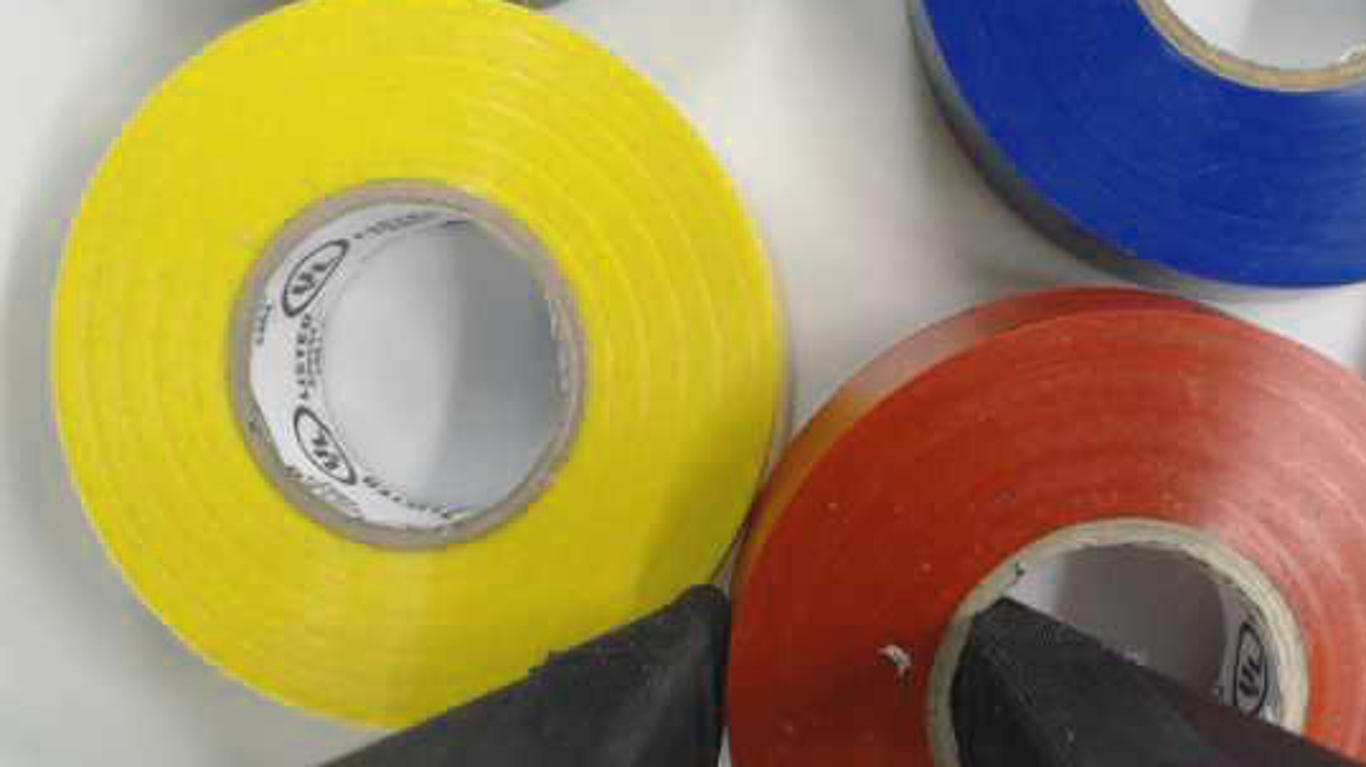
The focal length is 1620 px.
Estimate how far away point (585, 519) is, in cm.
16.2
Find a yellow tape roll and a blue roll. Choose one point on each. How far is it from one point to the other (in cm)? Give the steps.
Yellow tape roll: at (359, 113), depth ~ 15.9 cm
Blue roll: at (1214, 171), depth ~ 15.5 cm
Difference across the image ~ 8.4 cm
Depth difference = 15.9 - 15.5 = 0.4 cm
Distance = sqrt(difference across the image**2 + depth difference**2) = sqrt(8.4**2 + 0.4**2) = 8.4 cm
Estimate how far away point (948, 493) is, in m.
0.143
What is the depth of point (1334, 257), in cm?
15.6
